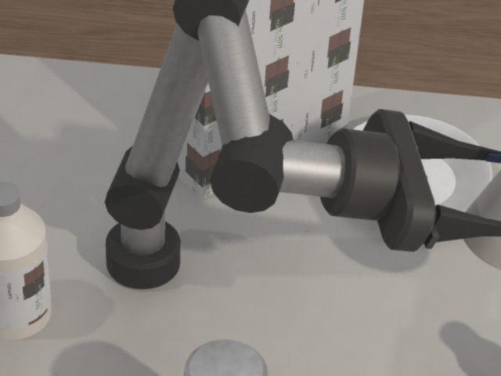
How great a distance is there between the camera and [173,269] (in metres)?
1.286

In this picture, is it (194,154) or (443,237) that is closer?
(443,237)

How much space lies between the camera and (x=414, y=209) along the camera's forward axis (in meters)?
1.047

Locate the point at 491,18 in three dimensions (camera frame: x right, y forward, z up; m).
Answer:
(0.547, 3.081, 0.385)

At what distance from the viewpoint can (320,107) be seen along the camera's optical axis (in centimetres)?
141.8

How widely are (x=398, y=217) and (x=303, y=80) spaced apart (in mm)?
341

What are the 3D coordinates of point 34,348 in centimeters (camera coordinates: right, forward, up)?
(-19.6, 122.8, -14.5)

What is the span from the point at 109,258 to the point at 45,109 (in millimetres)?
260

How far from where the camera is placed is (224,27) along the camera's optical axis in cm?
105.1

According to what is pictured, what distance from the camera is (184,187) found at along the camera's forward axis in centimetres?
139.1

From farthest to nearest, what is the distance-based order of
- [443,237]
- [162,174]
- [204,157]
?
[204,157], [162,174], [443,237]

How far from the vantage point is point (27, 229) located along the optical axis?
3.836 ft

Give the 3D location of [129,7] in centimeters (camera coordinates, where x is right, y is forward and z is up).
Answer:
(-27.2, 304.3, 40.5)

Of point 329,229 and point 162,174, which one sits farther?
point 329,229

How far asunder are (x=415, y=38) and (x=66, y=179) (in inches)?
68.59

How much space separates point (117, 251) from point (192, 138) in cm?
14.4

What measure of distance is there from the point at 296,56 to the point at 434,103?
23.5cm

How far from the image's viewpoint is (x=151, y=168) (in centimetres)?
119.2

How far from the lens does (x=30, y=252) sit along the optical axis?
1170mm

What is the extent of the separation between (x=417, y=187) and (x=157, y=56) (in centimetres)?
190.8

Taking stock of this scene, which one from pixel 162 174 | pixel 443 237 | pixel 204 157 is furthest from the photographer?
pixel 204 157

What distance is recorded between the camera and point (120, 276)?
1.278m

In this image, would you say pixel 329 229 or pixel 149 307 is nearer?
pixel 149 307
